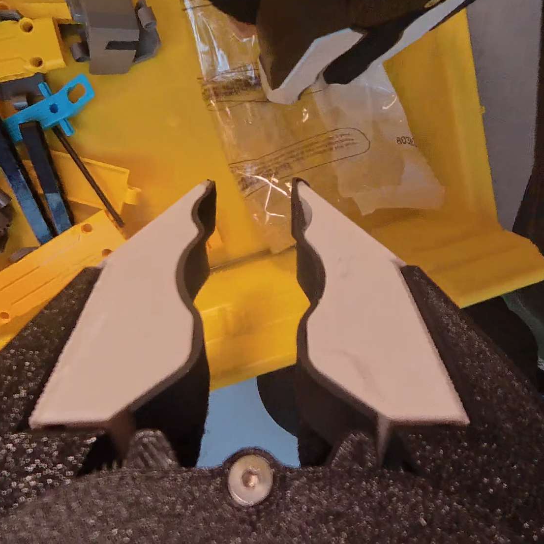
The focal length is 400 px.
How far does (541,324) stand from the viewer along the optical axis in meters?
0.296

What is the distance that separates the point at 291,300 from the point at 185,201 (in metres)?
0.080

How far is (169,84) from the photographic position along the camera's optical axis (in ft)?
0.671

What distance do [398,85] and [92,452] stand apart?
0.770 ft

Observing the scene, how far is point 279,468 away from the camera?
58 millimetres

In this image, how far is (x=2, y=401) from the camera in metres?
0.067

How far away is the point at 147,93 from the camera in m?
0.203

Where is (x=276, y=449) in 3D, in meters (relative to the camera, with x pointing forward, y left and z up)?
(0.274, -0.001, -0.113)

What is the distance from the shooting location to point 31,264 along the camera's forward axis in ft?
0.652

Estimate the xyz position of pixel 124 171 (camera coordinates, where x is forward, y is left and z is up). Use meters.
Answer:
(0.198, 0.077, 0.054)

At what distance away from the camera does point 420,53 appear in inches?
7.76

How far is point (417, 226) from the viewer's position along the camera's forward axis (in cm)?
22.8

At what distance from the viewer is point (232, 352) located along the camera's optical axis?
0.155m

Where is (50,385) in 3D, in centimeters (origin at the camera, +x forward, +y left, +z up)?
(6.9, 3.8, -1.9)
